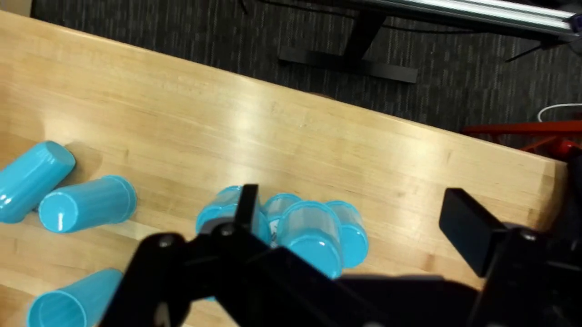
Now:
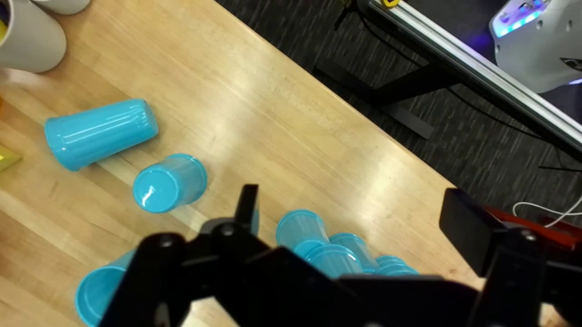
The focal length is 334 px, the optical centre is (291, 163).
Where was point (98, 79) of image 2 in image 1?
[17, 139]
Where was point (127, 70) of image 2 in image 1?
[36, 122]
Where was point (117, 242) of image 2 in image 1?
[80, 274]
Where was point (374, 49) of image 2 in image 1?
[330, 19]
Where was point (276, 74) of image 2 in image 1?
[159, 73]
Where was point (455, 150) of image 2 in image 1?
[451, 82]
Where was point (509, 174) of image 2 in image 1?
[520, 84]
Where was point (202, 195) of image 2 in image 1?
[137, 206]
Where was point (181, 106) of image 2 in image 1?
[90, 135]
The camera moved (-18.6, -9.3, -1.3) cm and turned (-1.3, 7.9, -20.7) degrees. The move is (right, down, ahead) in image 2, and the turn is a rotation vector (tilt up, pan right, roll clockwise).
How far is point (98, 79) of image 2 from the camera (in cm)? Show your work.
Same point in image 1: (17, 139)
Lens distortion: small
With the camera's turn undone = (17, 139) rotated by (1.3, -7.9, 20.7) degrees = (-38, 10)
Shift in x = -38 - 98 = -136 px
Pixels from centre = -38 - 291 = -329 px
Depth = (focal length * move right - pixels from centre * move ahead) / shift = (334 * (-18.6) - (-329) * (-1.3)) / (-136) = (-6212.4 - 427.7) / (-136) = -6640.1 / (-136) = 48.8 cm
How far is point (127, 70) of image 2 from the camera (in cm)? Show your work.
Same point in image 1: (36, 122)
Lens distortion: small
With the camera's turn undone = (36, 122) rotated by (1.3, -7.9, 20.7) degrees = (-9, 1)
Shift in x = -9 - 127 = -136 px
Pixels from centre = -9 - 291 = -300 px
Depth = (focal length * move right - pixels from centre * move ahead) / shift = (334 * (-18.6) - (-300) * (-1.3)) / (-136) = (-6212.4 - 390) / (-136) = -6602.4 / (-136) = 48.5 cm
